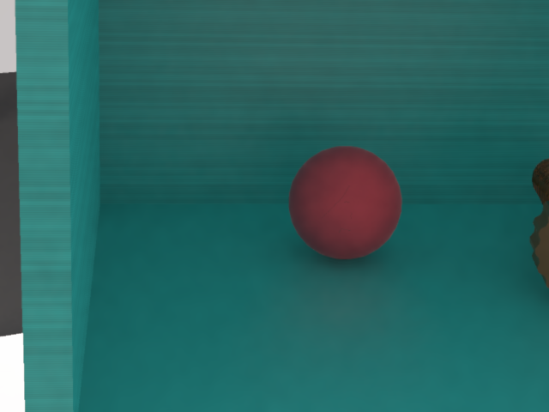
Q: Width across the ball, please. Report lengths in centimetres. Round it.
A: 4 centimetres wide.
